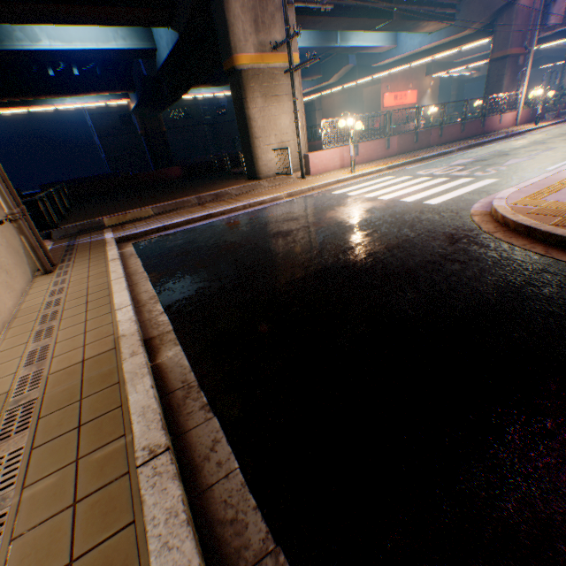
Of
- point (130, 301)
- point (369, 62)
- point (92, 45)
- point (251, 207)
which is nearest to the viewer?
point (130, 301)

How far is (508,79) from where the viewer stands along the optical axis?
71.1 feet

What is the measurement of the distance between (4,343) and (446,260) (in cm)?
645

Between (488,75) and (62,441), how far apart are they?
105 feet

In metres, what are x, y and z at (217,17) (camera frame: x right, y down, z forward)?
(-2.65, -10.85, 11.55)

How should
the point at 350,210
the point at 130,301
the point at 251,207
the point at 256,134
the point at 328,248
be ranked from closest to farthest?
the point at 130,301 < the point at 328,248 < the point at 350,210 < the point at 251,207 < the point at 256,134

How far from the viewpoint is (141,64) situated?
2188 centimetres

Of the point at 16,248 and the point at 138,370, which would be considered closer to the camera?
the point at 138,370

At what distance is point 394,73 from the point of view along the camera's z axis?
36.9 meters

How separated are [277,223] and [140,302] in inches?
173

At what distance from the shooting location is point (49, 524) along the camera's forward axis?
5.70 ft

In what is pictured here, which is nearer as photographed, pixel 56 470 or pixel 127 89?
pixel 56 470

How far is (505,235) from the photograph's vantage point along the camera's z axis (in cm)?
496

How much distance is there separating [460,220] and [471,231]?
702 mm

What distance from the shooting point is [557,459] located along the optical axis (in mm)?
1840

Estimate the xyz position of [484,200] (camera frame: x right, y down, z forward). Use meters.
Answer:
(4.96, -2.04, 6.98)

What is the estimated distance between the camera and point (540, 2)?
18.0 m

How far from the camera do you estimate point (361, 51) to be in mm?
26406

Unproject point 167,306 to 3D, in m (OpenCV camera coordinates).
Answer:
(-1.83, 0.37, 4.49)

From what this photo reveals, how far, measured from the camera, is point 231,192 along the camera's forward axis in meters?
11.9

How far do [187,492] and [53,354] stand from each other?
2591 millimetres

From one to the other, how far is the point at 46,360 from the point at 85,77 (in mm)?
31580
